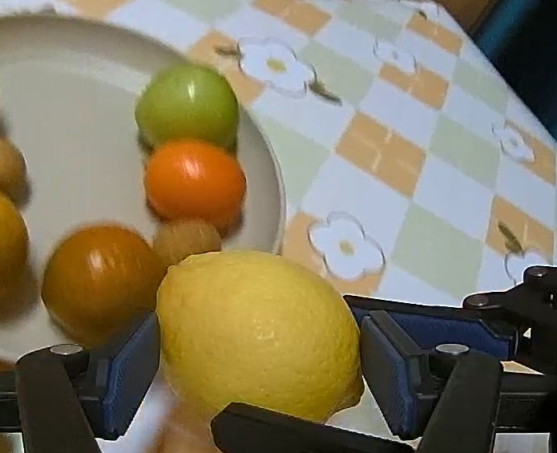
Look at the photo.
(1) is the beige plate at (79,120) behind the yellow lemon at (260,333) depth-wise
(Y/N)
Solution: Y
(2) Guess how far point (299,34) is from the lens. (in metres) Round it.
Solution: ~0.42 m
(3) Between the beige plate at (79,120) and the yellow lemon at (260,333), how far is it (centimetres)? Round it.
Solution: ~18 cm
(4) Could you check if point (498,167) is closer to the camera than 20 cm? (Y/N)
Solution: N
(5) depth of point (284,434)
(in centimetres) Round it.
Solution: ~13 cm
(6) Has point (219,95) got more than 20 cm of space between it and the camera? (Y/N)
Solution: Y
